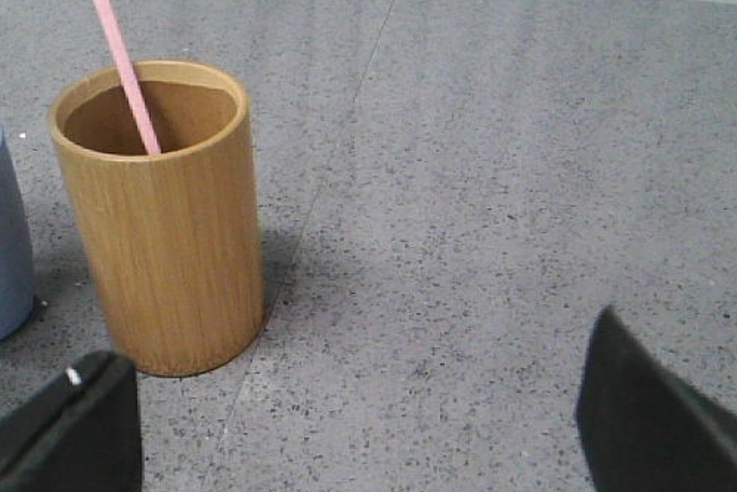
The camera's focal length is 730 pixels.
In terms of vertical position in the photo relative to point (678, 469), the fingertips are further up.
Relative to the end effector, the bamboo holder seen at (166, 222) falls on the left.
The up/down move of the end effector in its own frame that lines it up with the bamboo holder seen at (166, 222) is 43 mm down.
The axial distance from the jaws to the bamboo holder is 177 mm.
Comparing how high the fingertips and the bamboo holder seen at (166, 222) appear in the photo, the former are lower.
